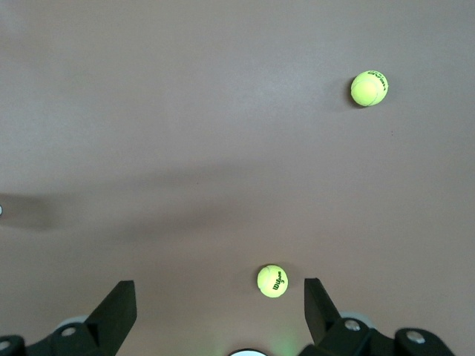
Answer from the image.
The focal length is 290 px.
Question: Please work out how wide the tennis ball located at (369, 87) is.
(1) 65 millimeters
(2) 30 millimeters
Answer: 1

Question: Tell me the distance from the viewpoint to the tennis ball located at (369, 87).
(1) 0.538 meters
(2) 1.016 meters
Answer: 1

